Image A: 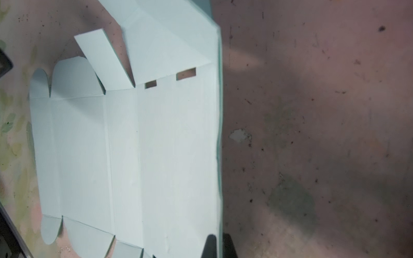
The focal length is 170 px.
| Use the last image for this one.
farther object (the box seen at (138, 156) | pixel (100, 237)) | pixel (100, 237) |
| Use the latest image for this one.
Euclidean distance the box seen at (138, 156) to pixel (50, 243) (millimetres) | 218 |
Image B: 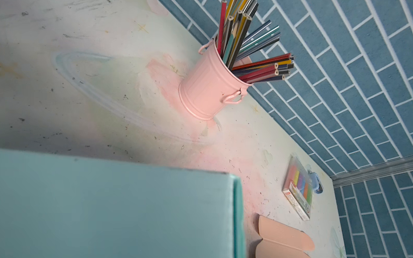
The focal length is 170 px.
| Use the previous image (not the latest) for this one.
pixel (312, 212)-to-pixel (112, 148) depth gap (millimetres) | 71 |
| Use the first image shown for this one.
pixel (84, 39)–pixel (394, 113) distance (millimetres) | 254 |
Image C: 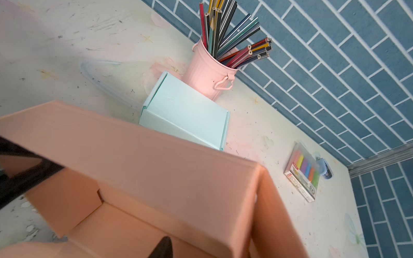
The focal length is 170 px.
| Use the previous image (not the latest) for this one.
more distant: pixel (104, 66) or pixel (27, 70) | pixel (104, 66) |
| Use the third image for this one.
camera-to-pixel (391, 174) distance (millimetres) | 568 |
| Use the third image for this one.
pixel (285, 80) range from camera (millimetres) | 557 |
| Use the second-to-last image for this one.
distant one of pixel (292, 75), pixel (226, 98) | pixel (292, 75) |
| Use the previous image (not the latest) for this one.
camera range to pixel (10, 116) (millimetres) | 194 |
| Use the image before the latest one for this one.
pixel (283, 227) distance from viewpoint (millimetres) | 370 |
